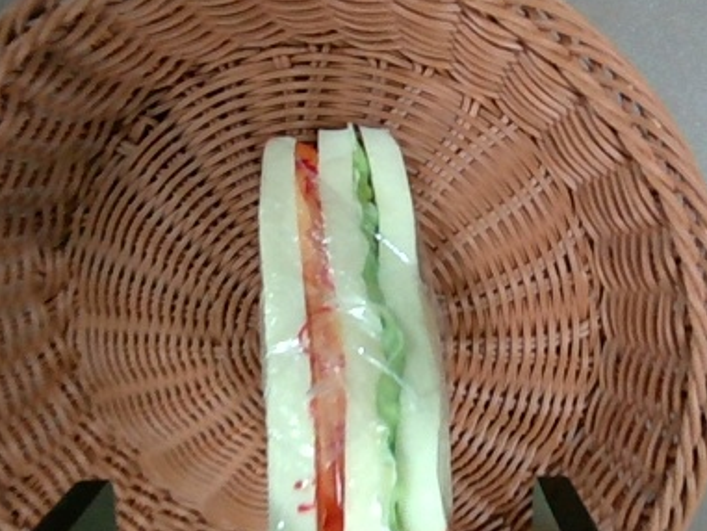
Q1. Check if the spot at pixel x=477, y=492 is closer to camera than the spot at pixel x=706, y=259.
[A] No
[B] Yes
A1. A

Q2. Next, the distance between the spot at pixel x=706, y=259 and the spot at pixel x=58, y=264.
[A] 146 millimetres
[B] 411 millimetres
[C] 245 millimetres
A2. C

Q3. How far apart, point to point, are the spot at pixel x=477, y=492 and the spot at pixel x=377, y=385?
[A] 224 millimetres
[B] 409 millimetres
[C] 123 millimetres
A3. C

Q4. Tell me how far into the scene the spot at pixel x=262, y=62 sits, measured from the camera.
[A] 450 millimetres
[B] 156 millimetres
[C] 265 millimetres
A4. C

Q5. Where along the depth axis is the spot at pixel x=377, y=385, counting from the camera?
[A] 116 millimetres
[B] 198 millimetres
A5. B

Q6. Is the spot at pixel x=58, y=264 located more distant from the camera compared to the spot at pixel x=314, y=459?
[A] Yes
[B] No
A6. A

